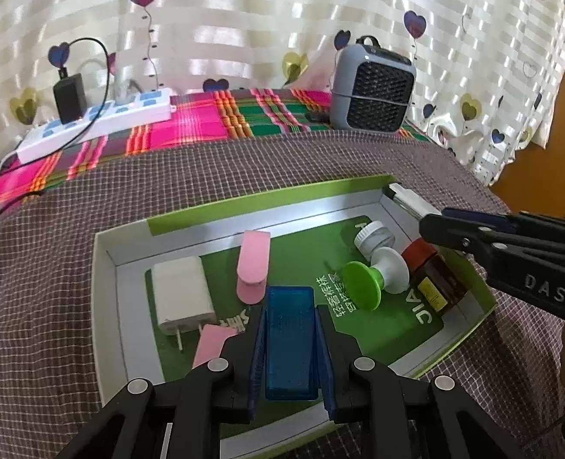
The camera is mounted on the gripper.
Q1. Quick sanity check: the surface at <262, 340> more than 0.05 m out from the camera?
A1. yes

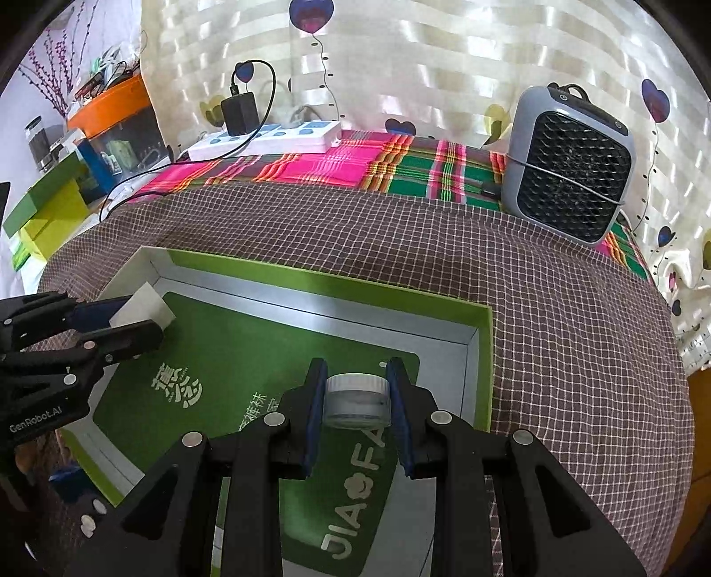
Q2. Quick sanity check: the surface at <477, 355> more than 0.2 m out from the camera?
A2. no

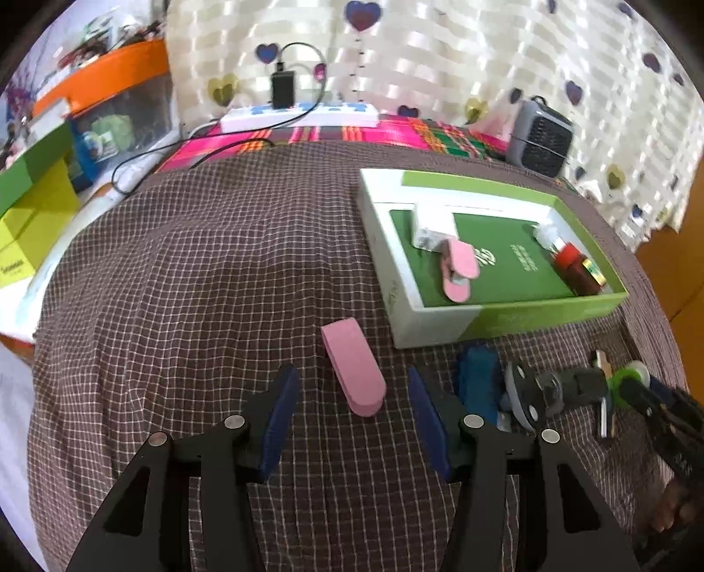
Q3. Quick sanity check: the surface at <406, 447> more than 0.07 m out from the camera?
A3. yes

